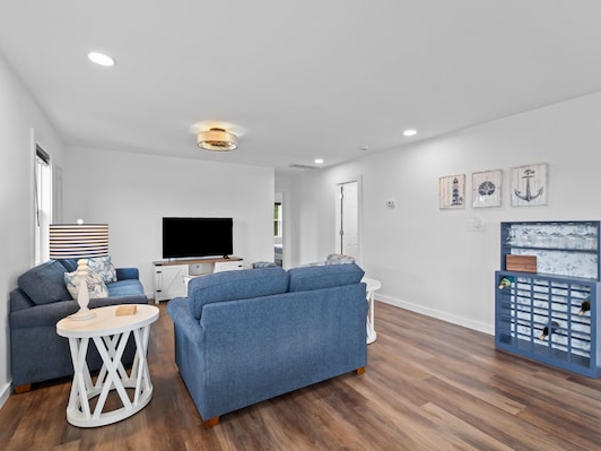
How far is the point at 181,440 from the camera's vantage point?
1842 millimetres

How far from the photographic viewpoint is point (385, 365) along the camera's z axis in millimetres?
2859

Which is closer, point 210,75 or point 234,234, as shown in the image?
point 210,75

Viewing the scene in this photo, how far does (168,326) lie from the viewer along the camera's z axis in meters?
3.90

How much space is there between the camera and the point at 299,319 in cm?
226

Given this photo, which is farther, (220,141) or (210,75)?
(220,141)

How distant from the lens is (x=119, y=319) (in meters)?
2.10

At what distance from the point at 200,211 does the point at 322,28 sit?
14.2ft

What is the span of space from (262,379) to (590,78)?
3.39 metres

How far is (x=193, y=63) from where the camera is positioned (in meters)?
2.27

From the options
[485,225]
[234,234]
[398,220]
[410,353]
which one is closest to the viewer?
[410,353]

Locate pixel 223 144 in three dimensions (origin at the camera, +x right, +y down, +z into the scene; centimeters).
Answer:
(-93, -97, 381)

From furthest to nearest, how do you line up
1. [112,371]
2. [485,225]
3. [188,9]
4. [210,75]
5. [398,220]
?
[398,220] → [485,225] → [210,75] → [112,371] → [188,9]

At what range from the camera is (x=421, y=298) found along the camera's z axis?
176 inches

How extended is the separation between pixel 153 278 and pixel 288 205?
3.57 metres

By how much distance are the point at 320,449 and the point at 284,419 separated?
0.34m

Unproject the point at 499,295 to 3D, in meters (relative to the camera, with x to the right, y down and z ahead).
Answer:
(2.05, 0.72, 3.36)

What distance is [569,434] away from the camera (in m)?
1.96

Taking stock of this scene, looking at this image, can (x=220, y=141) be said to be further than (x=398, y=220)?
No

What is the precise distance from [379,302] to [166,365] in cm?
335

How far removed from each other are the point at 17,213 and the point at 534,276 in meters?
4.48

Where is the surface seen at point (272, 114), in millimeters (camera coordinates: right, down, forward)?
(-292, -1158, 3343)

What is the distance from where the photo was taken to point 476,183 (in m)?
3.81
